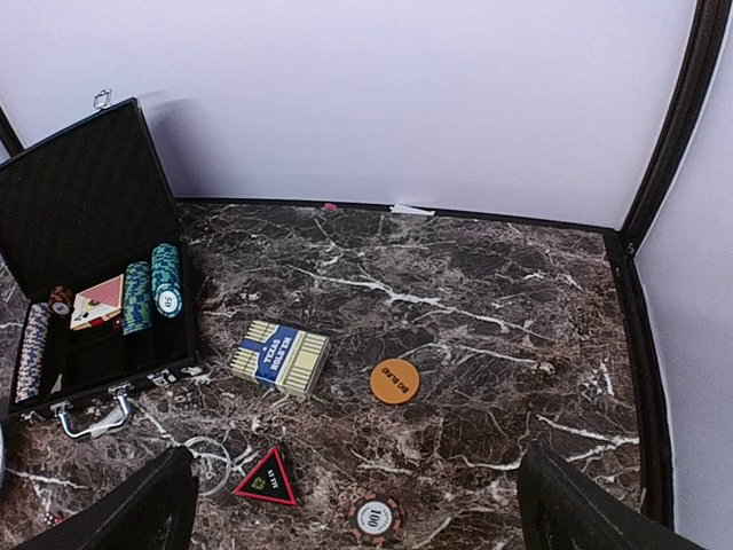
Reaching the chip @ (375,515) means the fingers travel 1.4 centimeters to the right, 19.1 centimeters down and 9.6 centimeters forward.
